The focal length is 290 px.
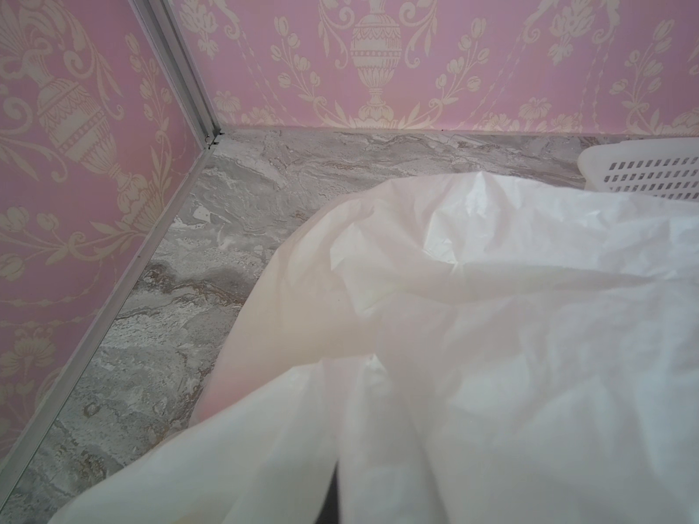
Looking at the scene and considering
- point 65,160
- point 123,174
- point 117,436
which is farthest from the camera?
point 123,174

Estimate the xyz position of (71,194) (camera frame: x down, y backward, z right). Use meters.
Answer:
(-0.073, -0.364, -0.321)

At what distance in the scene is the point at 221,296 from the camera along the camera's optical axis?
34.9cm

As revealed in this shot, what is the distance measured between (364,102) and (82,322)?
508 mm

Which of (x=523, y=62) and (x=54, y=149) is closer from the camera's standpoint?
(x=54, y=149)

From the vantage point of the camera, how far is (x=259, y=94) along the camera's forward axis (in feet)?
1.776

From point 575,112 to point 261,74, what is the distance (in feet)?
1.817

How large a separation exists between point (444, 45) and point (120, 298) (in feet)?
1.795

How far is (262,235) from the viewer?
40.0cm

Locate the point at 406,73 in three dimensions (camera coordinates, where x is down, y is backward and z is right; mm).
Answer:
(-293, -479, 97)

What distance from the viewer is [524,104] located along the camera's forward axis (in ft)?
1.613

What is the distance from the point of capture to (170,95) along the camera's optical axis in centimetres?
50.9

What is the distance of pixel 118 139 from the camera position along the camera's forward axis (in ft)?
1.371

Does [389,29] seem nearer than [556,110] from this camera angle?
Yes

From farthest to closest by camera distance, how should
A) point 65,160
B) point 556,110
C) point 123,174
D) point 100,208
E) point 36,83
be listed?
point 556,110, point 123,174, point 100,208, point 65,160, point 36,83

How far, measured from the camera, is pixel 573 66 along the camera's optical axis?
1.438 feet

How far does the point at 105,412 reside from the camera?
0.287 metres

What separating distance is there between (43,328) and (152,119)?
0.305 m

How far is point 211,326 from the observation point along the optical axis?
329 mm

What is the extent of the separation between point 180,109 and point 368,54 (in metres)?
0.339

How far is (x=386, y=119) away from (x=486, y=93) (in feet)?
0.580

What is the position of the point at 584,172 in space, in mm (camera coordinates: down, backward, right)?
(-87, -288, 245)

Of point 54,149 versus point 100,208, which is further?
point 100,208
